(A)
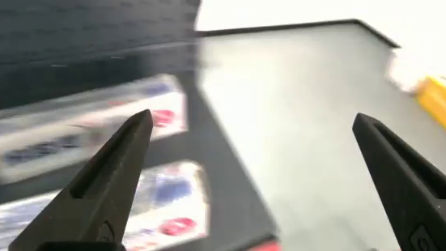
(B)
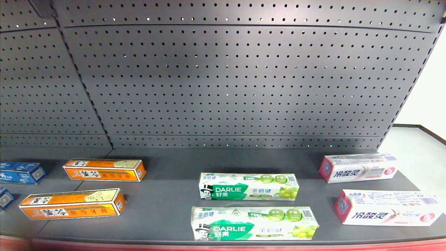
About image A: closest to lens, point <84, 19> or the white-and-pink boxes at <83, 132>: The white-and-pink boxes at <83, 132>
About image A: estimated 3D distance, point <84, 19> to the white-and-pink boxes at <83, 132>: 13.7 centimetres
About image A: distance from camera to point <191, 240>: 25.2 centimetres
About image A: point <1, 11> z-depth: 27.9 centimetres
